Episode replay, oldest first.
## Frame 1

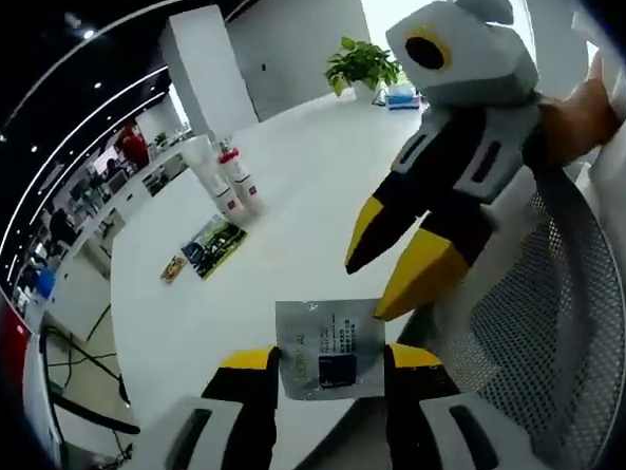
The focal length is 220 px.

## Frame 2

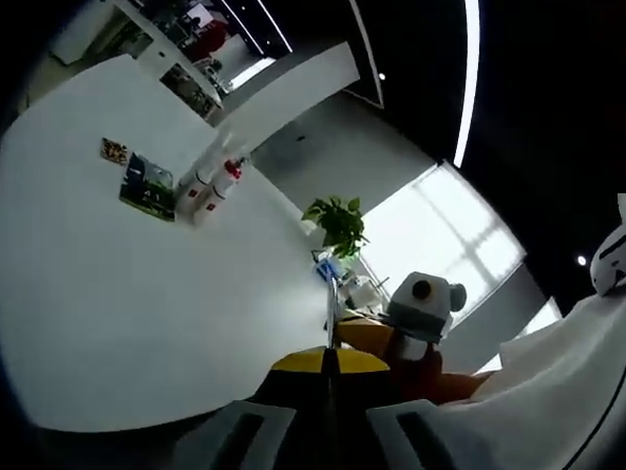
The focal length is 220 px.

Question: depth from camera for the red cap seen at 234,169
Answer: 39.7 cm.

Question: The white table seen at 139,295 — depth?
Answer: 19.0 cm.

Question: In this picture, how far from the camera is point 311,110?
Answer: 349.0 cm.

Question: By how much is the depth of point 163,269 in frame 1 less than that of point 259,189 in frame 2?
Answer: 64.7 cm.

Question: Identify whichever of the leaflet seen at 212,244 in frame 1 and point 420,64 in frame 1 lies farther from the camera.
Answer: The leaflet seen at 212,244 in frame 1.

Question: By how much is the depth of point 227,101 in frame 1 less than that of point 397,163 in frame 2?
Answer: 46.3 cm.

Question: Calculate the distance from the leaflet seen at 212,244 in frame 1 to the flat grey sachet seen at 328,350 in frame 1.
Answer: 36.0 cm.

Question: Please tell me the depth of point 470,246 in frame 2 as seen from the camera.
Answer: 212.3 cm.

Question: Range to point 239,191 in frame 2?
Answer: 75.5 cm.

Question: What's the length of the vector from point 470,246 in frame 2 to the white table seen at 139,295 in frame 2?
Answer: 279.3 cm.

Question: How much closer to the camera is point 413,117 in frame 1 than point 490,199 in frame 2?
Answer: 151.4 cm.

